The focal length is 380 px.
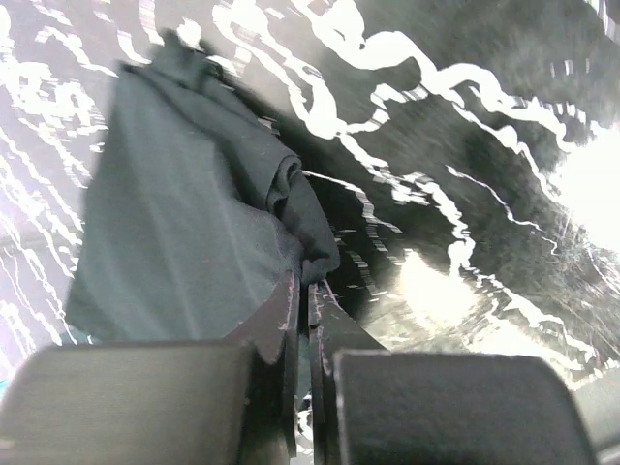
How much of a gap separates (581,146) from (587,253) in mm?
46

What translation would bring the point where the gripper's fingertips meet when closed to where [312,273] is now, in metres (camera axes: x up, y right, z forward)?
(0.004, 0.002, 0.001)

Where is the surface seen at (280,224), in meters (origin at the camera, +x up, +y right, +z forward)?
(0.005, -0.014, 0.168)

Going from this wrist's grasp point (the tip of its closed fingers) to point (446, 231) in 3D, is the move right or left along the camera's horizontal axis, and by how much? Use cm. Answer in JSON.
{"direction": "right", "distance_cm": 6.9}

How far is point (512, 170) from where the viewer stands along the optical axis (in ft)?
0.558

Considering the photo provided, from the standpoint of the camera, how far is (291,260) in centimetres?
16.2

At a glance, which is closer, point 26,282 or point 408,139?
point 408,139

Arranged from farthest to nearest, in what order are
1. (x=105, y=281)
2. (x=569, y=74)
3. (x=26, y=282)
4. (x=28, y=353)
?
(x=26, y=282) → (x=105, y=281) → (x=569, y=74) → (x=28, y=353)

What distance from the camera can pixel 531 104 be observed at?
162 mm

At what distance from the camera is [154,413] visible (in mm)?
32

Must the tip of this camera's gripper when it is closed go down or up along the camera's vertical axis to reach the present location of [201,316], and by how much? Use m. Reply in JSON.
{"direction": "down", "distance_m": 0.035}

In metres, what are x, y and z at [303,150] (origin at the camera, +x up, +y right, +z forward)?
(0.049, -0.005, 0.219)

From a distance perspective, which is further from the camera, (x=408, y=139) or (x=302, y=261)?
(x=408, y=139)

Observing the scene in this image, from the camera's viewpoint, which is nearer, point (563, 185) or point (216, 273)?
point (563, 185)

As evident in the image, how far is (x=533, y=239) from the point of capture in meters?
0.171

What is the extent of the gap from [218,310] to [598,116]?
22.1 cm

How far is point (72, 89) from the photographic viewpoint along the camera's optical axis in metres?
0.313

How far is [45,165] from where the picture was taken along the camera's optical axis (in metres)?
0.353

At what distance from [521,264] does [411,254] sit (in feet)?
0.170

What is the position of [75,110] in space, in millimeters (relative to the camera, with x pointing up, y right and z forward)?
(106, -200, 316)

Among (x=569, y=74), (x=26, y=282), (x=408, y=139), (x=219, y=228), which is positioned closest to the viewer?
(x=569, y=74)

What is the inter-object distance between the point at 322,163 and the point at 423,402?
0.188 metres

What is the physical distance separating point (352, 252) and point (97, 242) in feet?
0.669

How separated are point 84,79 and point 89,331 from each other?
21.7 centimetres

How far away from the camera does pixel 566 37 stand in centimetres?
15.2

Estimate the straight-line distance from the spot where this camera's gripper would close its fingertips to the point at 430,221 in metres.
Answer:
0.080

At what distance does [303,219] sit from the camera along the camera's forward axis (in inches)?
6.81
